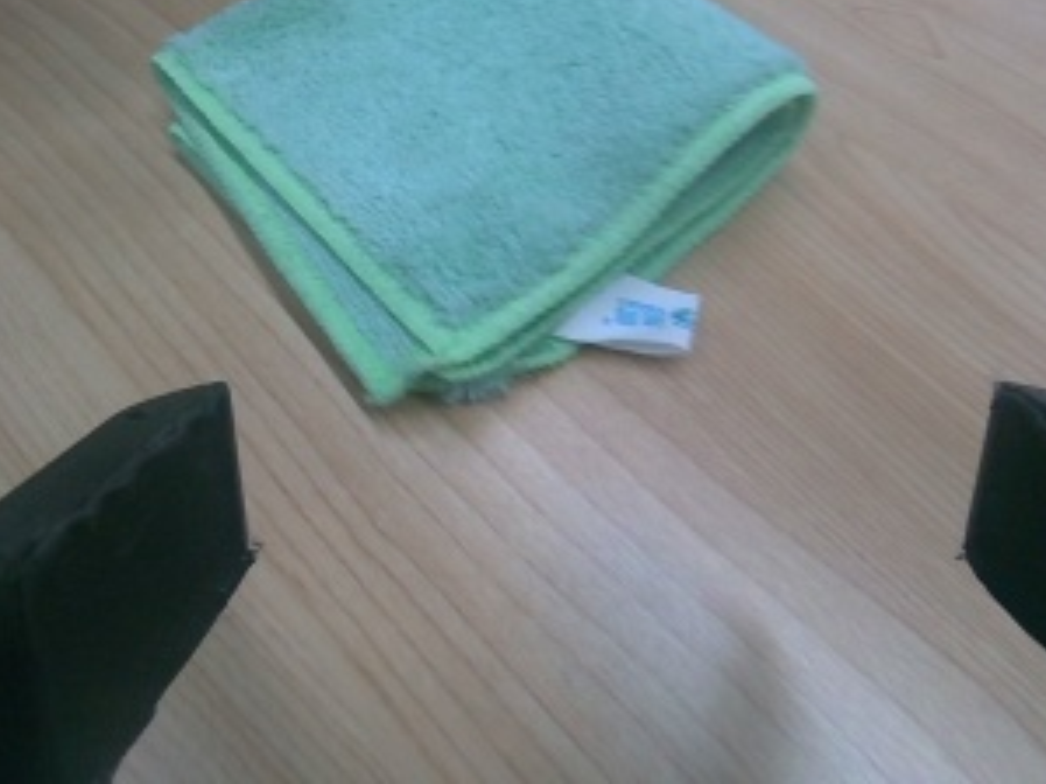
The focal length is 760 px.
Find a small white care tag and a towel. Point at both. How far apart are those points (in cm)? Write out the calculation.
Small white care tag: pixel (638, 320), depth ~ 17.4 cm
Towel: pixel (484, 120), depth ~ 18.3 cm
Difference across the image ~ 6.0 cm
Depth difference = 18.3 - 17.4 = 0.9 cm
Straight-line distance = sqrt(difference across the image**2 + depth difference**2) = sqrt(6.0**2 + 0.9**2) = 6.1 cm
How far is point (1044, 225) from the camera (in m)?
0.19
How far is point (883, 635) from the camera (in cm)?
14.3
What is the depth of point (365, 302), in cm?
16.5
